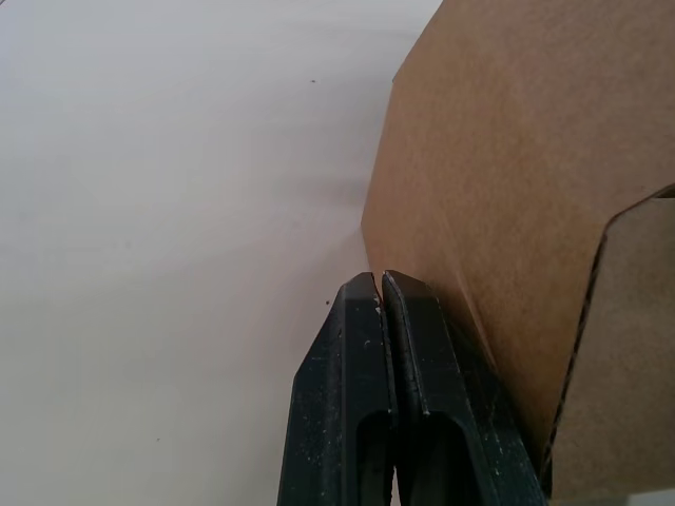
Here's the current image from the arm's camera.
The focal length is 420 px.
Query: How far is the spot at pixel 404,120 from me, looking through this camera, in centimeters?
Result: 10.1 centimeters.
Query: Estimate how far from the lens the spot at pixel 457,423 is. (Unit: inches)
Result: 2.2 inches.
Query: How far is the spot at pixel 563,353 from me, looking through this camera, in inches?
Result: 2.2 inches.
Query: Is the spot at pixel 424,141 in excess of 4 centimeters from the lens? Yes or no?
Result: Yes.
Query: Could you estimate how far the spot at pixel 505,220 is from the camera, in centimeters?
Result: 6.4 centimeters.
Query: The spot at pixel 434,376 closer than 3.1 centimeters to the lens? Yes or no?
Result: No.
